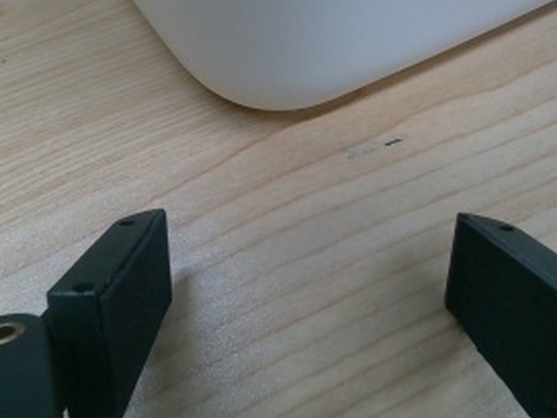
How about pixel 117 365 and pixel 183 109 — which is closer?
pixel 117 365

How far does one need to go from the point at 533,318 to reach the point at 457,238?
2.5 cm

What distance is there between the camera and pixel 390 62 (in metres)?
0.13

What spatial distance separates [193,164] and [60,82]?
0.179 ft

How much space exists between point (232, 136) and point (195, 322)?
56mm

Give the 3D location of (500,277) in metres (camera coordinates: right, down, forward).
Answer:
(0.037, 0.011, 0.074)

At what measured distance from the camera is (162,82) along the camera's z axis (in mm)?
141

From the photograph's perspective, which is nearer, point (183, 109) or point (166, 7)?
point (166, 7)

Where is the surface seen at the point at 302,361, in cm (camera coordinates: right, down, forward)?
(0.5, 3.4, 10.0)

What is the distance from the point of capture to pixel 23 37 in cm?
14.9

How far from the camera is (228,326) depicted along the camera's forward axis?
4.06 inches

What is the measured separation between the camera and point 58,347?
63mm

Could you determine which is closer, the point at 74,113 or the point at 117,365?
the point at 117,365

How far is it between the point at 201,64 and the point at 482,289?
0.287 ft

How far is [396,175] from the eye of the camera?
126 mm

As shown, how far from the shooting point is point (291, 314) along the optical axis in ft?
0.34

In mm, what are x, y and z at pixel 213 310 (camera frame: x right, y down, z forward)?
(-15, 24, 105)

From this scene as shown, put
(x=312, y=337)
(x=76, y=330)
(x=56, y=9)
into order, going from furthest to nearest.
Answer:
(x=56, y=9) → (x=312, y=337) → (x=76, y=330)

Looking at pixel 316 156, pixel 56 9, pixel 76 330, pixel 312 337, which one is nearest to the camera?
pixel 76 330

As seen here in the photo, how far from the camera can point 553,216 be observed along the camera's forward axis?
0.12 metres

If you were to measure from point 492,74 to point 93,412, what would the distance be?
147mm

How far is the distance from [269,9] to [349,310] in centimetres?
7.0

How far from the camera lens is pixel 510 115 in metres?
0.14
